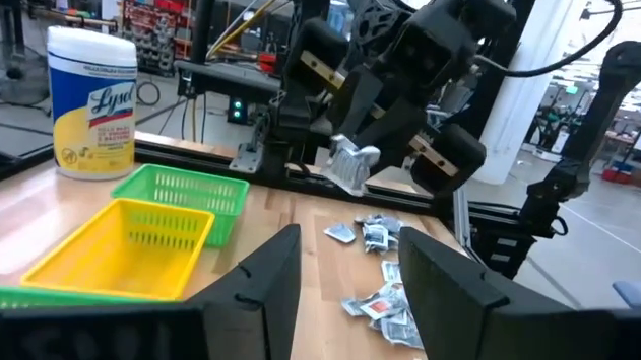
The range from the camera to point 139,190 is 45.7 centimeters.
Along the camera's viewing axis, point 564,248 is 285.3 centimeters out.
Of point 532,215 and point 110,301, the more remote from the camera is point 532,215.
